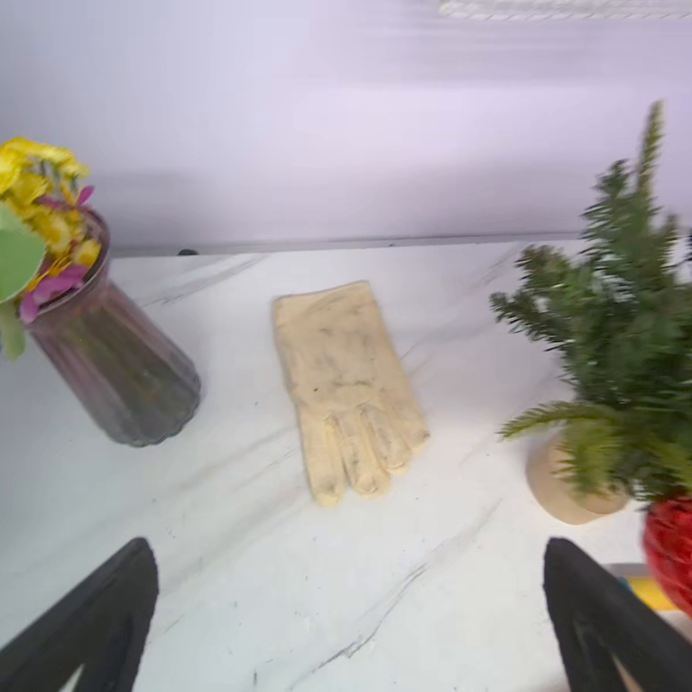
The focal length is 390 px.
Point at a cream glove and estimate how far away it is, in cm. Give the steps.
Pixel: (362, 426)
Opposite edges: (331, 289), (377, 495)
Span in pixels = √((377 − 331)² + (495 − 289)²) = 211 px
Physical span ≈ 24.6 cm
Distance from the camera = focal length × physical span / span in pixels = 390 × 24.6 / 211 = 45.5 cm
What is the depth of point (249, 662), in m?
0.32
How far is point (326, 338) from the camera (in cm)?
47.4
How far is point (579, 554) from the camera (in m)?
0.08
